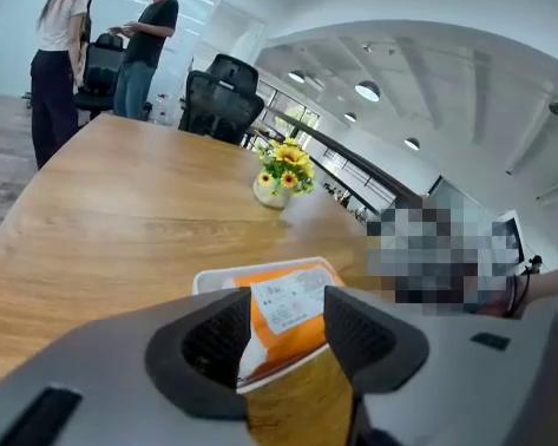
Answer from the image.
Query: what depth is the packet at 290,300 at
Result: 22 cm
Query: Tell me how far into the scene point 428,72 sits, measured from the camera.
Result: 232 cm
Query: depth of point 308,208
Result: 60 cm
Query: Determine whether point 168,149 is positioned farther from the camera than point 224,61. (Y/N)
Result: N
